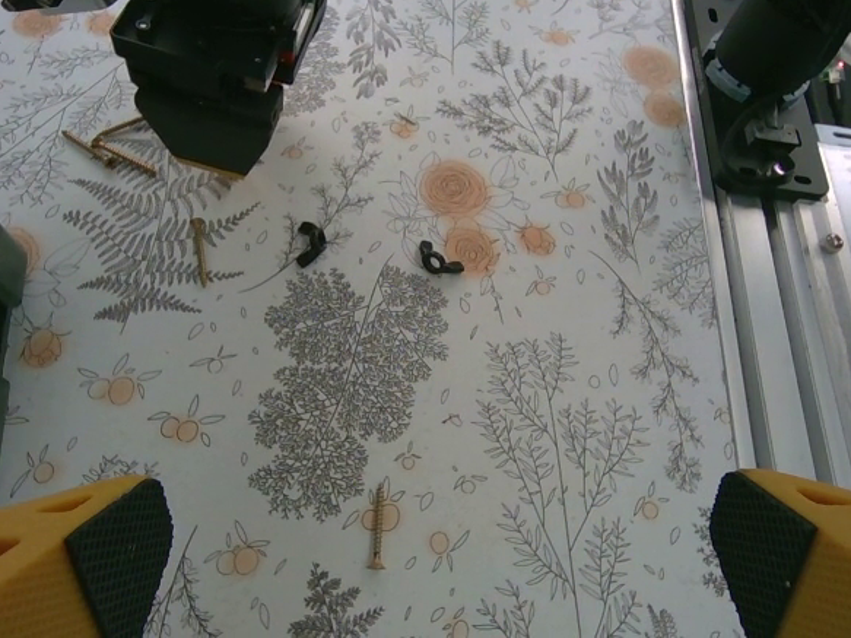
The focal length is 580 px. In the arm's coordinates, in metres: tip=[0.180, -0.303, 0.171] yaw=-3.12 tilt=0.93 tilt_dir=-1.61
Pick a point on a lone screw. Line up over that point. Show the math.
Lone screw: pixel (378, 524)
Going straight down, the gripper lands at: (409, 556)
Offset right in the image ≈ -0.014 m
Offset up in the image ≈ 0.012 m
Image right, in the arm's axes = (cos(yaw), sin(yaw)) = (cos(-3.12), sin(-3.12)) = (-1.000, -0.022)
Image up, in the arm's axes = (-sin(yaw), cos(yaw)) = (0.022, -1.000)
Move = offset right * image right + offset up * image up = -0.014 * (-1.000, -0.022) + 0.012 * (0.022, -1.000) = (0.014, -0.012) m
Goal = tip + move = (0.180, -0.303) + (0.014, -0.012) = (0.194, -0.315) m
Distance to move = sqrt(0.014^2 + (-0.012)^2) = 0.018 m
Lined up before moving (within 0.02 m)? 0.018 < 0.02, so yes
